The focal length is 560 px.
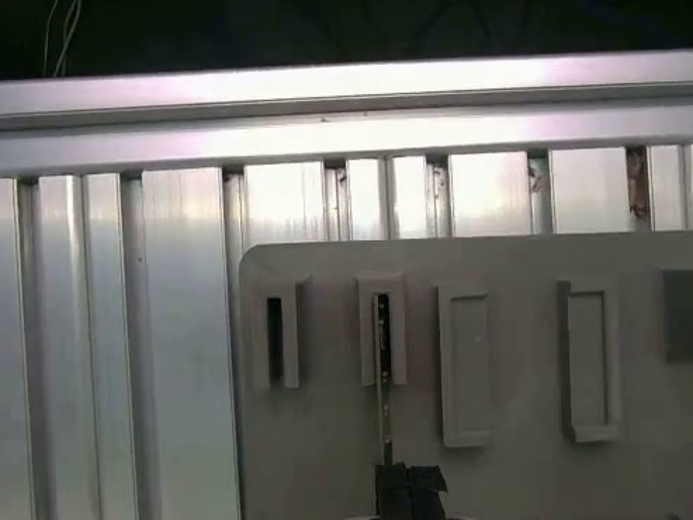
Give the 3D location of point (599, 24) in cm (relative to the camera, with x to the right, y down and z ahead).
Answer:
(47.9, -44.6, 103.6)

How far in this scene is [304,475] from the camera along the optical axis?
0.686ft

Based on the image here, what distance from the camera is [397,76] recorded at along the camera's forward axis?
21.8 cm

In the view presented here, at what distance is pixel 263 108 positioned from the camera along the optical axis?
0.220 metres

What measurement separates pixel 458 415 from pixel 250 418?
3.06 inches

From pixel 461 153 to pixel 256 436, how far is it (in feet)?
0.442

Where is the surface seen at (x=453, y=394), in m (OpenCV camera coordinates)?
(0.038, 0.048, 0.198)

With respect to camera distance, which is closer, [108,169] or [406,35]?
[108,169]

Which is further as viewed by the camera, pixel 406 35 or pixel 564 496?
pixel 406 35

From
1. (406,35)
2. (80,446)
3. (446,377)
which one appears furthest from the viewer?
(406,35)

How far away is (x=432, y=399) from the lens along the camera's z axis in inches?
8.14

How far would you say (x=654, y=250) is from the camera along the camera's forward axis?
8.15 inches

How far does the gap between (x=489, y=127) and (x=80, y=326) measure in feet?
0.584

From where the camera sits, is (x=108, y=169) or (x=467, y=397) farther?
(x=108, y=169)

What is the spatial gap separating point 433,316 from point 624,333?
73 millimetres

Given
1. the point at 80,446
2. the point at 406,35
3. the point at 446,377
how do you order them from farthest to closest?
the point at 406,35 → the point at 80,446 → the point at 446,377

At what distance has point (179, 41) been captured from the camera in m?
1.057

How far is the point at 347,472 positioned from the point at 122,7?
110.3 centimetres

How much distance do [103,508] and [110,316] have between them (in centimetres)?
7.4

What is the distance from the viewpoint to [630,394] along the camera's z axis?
8.08 inches

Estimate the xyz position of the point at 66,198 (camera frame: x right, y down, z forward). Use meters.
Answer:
(-0.109, -0.024, 0.221)

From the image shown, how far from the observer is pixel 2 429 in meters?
0.218

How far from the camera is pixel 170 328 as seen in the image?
0.219 m
